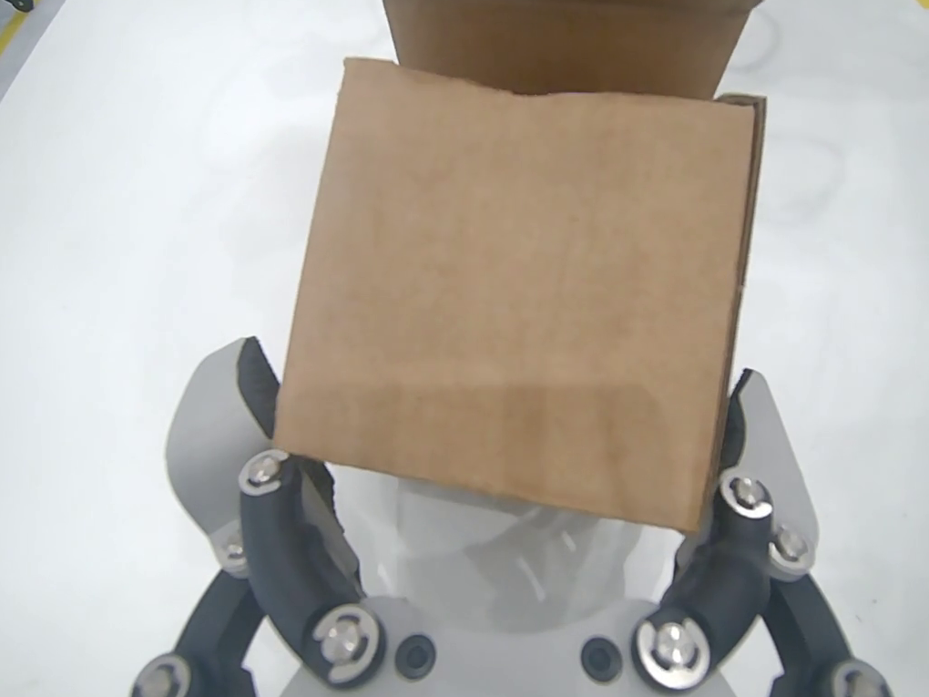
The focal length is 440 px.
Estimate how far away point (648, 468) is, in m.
0.08
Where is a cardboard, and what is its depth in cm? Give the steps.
Location: (519, 292)
Endpoints: (323, 176), (747, 249)
Span in pixels = √((747 - 323)² + (249 - 176)²) = 430 px
True span ≈ 8.6 cm
Distance = focal length × true span / span in pixels = 440 × 8.6 / 430 = 8.8 cm
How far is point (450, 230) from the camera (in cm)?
8.6
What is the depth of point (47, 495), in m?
0.15
